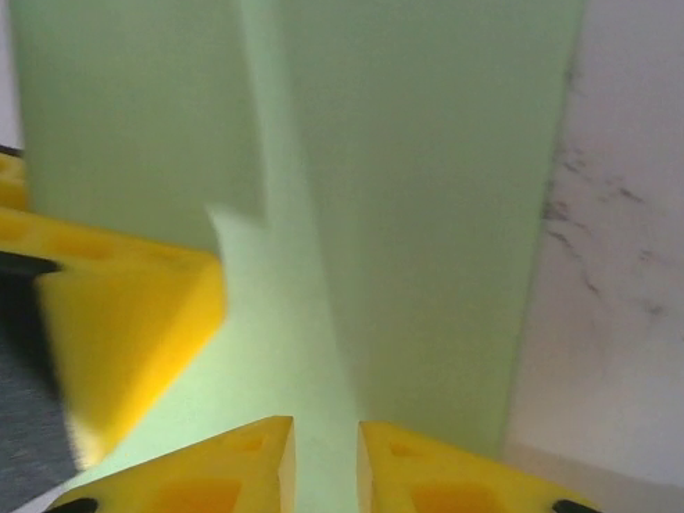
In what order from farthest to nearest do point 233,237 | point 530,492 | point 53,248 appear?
point 233,237, point 53,248, point 530,492

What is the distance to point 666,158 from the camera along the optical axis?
0.067m

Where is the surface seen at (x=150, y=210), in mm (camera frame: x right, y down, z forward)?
(-42, -10, 118)

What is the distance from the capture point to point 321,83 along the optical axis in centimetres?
10.1

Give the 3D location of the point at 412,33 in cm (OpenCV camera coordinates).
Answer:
(1.2, -3.6, 8.8)

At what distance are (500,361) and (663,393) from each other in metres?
0.021

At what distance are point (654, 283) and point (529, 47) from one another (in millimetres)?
36

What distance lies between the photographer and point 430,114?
87 millimetres

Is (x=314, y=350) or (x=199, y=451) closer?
(x=199, y=451)

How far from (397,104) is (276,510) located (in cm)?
6.4

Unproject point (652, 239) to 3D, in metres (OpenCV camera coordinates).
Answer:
(0.039, -0.002, 0.069)

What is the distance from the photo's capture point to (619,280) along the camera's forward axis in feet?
0.234

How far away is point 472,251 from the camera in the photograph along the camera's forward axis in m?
0.084

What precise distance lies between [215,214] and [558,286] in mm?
70

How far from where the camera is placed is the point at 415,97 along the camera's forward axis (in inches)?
3.48

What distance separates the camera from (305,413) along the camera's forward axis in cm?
11.0

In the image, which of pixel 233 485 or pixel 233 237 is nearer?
pixel 233 485

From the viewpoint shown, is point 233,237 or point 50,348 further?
point 233,237

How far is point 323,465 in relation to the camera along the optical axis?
0.353 ft

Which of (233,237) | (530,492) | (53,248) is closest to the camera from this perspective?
(530,492)

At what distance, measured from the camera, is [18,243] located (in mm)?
86

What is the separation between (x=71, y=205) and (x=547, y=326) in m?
0.098

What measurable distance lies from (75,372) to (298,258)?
45 millimetres
